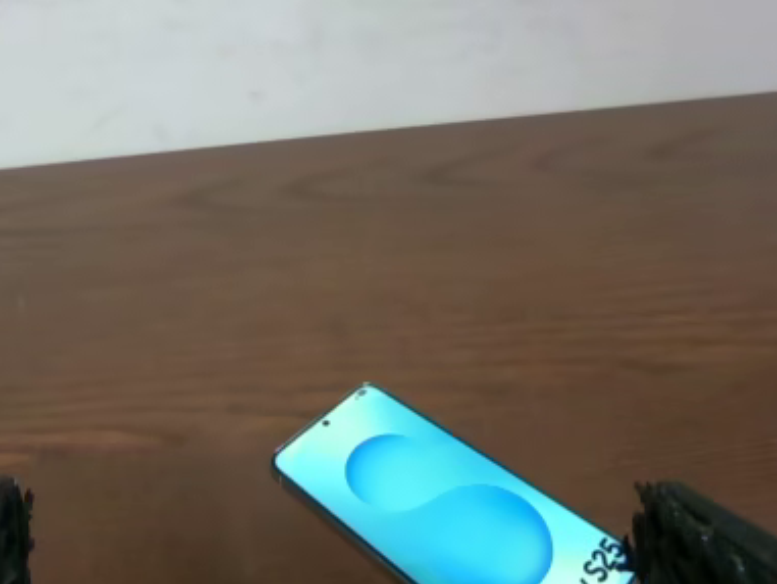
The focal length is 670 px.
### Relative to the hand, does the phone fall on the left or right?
Right.

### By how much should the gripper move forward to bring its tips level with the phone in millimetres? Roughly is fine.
114 mm.

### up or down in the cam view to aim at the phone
Down.

